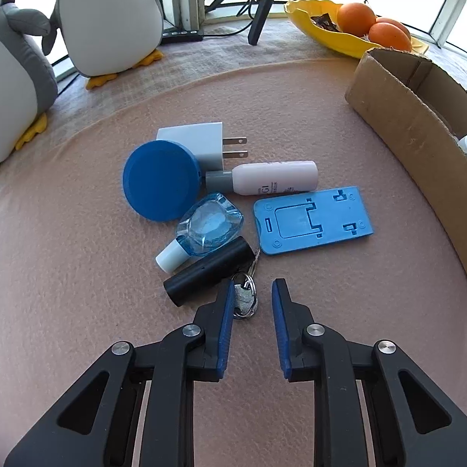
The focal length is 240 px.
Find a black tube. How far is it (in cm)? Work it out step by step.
Location: (224, 261)
Edges: (168, 295), (250, 247)
Size in pixels = sqrt((250 - 168)**2 + (295 - 247)**2) = 95 px
Real size ~ 5.0 cm
Depth = focal length * real size / size in pixels = 240 * 5.0 / 95 = 12.6 cm
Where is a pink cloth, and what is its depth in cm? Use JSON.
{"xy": [58, 277], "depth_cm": 12.1}
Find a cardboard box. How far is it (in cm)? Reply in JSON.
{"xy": [402, 94], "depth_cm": 13.1}
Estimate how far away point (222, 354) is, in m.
0.070
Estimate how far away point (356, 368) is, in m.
0.063
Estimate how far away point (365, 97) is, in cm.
17.0
